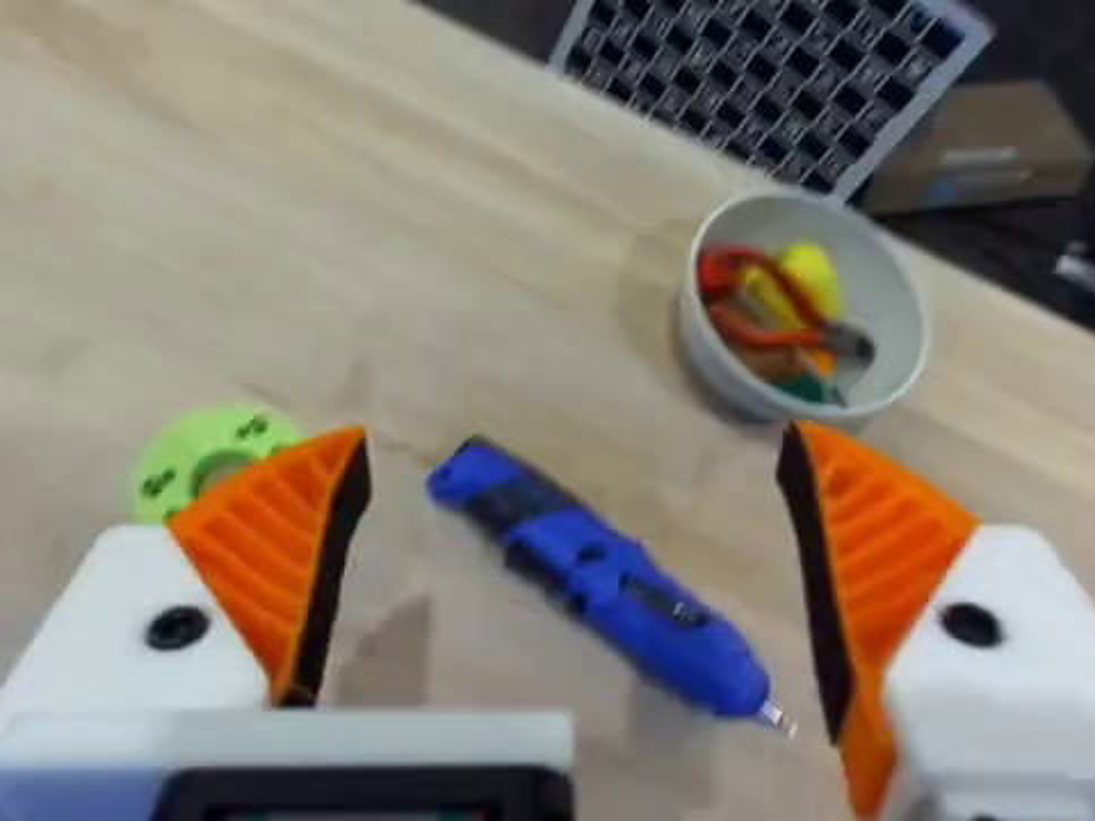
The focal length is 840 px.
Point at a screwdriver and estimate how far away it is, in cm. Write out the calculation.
Location: (605, 575)
Edges: (452, 457), (779, 721)
Apparent span = √((779 - 452)² + (721 - 457)²) = 420 px
Real span ≈ 22.7 cm
Depth = focal length · real span / apparent span = 840 · 22.7 / 420 = 45.4 cm
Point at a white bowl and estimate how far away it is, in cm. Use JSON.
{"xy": [810, 306], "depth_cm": 49.6}
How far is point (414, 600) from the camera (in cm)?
43.3
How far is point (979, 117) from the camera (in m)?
1.900
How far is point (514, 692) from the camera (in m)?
0.427
